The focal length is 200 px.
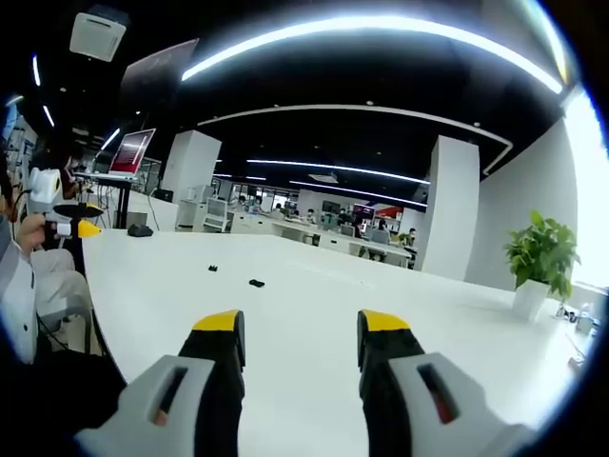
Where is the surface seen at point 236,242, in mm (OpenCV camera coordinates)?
(-290, 66, 834)

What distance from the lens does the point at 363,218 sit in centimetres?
499.6

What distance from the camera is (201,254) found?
524 millimetres

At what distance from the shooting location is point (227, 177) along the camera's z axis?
5.354 meters

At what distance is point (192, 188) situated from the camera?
4.084 meters

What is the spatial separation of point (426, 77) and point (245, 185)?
4.768 metres

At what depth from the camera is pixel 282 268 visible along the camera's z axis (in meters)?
0.600

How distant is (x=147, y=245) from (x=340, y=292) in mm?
549

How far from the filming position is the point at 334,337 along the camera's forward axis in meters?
0.263

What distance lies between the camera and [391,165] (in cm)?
426.9

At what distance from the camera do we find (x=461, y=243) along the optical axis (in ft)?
6.994

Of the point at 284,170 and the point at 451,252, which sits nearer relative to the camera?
the point at 451,252

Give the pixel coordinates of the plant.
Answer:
(541, 257)

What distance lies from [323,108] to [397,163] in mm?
2284

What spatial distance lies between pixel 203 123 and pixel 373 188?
4586 millimetres

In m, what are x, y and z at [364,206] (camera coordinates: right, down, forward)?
(1.581, -0.540, 4.982)

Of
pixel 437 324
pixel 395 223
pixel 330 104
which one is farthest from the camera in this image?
pixel 395 223

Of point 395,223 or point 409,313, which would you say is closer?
point 409,313
